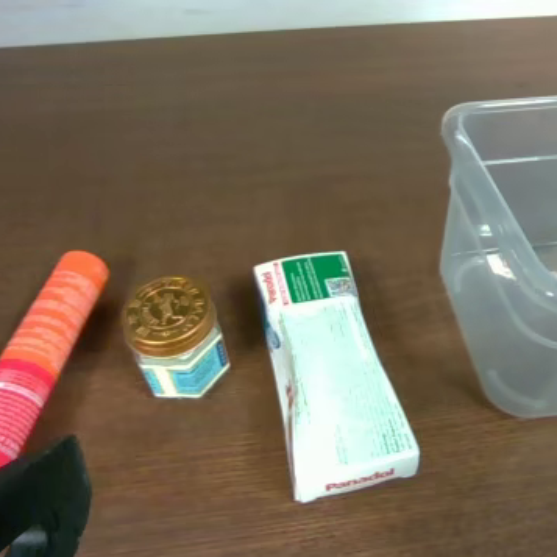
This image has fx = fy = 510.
Could the gripper sweep through the whole left half of the photo and hit the jar? Yes
Which side edge of the image is the jar not close to, left or right? Right
